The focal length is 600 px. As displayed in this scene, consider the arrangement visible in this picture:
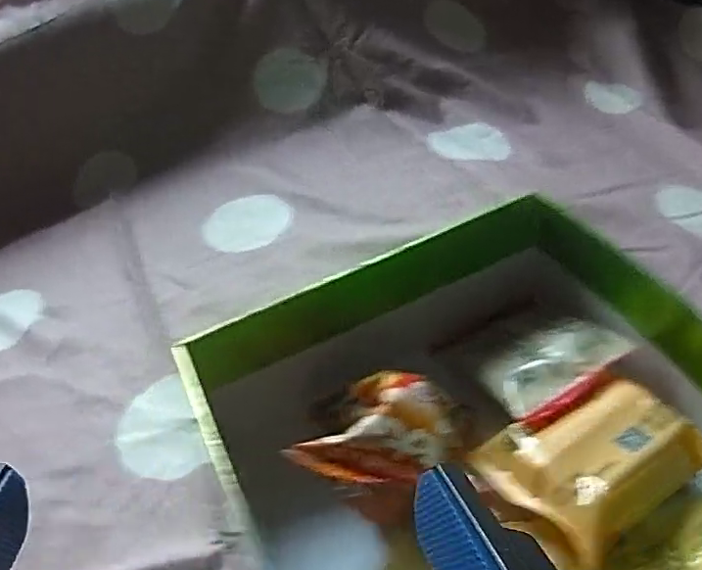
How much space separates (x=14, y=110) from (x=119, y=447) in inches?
15.18

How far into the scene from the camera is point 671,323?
0.800 ft

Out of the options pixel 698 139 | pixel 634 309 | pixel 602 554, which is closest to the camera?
pixel 602 554

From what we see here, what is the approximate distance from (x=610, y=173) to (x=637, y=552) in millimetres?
324

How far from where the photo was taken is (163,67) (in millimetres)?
544

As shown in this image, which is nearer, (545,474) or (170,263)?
(545,474)

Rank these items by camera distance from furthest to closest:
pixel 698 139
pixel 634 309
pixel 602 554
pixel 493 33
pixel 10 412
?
pixel 493 33 > pixel 698 139 > pixel 10 412 > pixel 634 309 > pixel 602 554

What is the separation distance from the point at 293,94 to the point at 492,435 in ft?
1.279

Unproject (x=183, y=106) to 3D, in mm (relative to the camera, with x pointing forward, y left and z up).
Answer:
(554, 157, 176)

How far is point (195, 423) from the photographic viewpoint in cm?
31.0

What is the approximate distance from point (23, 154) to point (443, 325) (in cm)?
43.9

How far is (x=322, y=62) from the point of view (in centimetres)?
55.2

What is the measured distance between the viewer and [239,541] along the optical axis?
0.254 m

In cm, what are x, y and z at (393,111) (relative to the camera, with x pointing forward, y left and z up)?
(53.7, -4.2, 15.7)

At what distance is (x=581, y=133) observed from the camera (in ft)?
1.658

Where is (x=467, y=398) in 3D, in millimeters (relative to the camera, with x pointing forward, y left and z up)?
(300, -60, -56)

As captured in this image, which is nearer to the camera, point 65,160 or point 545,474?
point 545,474

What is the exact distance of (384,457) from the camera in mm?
217

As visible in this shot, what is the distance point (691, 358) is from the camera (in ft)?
0.775

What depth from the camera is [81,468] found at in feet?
0.964

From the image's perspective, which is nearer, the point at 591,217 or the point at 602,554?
the point at 602,554

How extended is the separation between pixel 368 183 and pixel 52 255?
0.267 m

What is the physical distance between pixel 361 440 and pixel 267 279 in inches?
7.60
